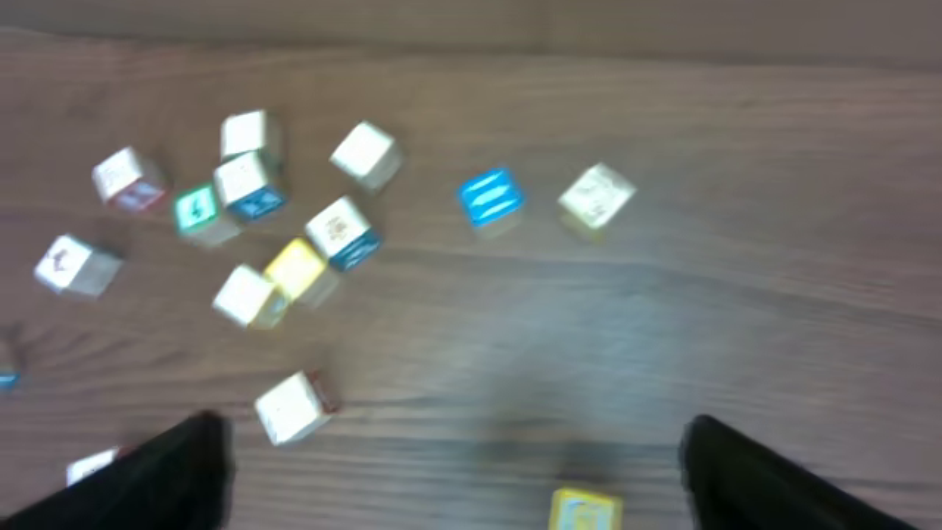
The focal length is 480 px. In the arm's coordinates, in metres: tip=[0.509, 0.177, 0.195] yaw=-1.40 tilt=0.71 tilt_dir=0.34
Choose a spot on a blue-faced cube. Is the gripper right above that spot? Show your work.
Blue-faced cube: at (489, 193)
Going straight down, the gripper lands at: (514, 408)
Gap right in the image ≈ -0.011 m
Gap up in the image ≈ 0.127 m
Image right, in the arm's axes = (cos(yaw), sin(yaw)) = (cos(-1.40), sin(-1.40)) = (0.170, -0.985)
Image up, in the arm's axes = (-sin(yaw), cos(yaw)) = (0.985, 0.170)
Move = gap right × image right + gap up × image up = -0.011 × (0.170, -0.985) + 0.127 × (0.985, 0.170) = (0.123, 0.032) m
New position = tip + move = (0.509, 0.177) + (0.123, 0.032) = (0.632, 0.209) m
Distance to move = √(0.123² + 0.032²) = 0.127 m
Lined up (within 0.02 m)? 0.127 ≥ 0.02, so no
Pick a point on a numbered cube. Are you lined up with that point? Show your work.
Numbered cube: at (77, 270)
Going straight down, the gripper lands at: (514, 408)
Gap right in the image ≈ -0.295 m
Gap up in the image ≈ 0.087 m
Image right, in the arm's axes = (cos(yaw), sin(yaw)) = (cos(-1.40), sin(-1.40)) = (0.170, -0.985)
Image up, in the arm's axes = (-sin(yaw), cos(yaw)) = (0.985, 0.170)
Move = gap right × image right + gap up × image up = -0.295 × (0.170, -0.985) + 0.087 × (0.985, 0.170) = (0.036, 0.305) m
New position = tip + move = (0.509, 0.177) + (0.036, 0.305) = (0.545, 0.482) m
Distance to move = √(0.036² + 0.305²) = 0.307 m
Lined up (within 0.02 m)? 0.307 ≥ 0.02, so no
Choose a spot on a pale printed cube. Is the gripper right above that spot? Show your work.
Pale printed cube: at (368, 155)
Going straight down, the gripper lands at: (514, 408)
Gap right in the image ≈ -0.090 m
Gap up in the image ≈ 0.159 m
Image right, in the arm's axes = (cos(yaw), sin(yaw)) = (cos(-1.40), sin(-1.40)) = (0.170, -0.985)
Image up, in the arm's axes = (-sin(yaw), cos(yaw)) = (0.985, 0.170)
Move = gap right × image right + gap up × image up = -0.090 × (0.170, -0.985) + 0.159 × (0.985, 0.170) = (0.141, 0.116) m
New position = tip + move = (0.509, 0.177) + (0.141, 0.116) = (0.650, 0.293) m
Distance to move = √(0.141² + 0.116²) = 0.183 m
Lined up (within 0.02 m)? 0.183 ≥ 0.02, so no
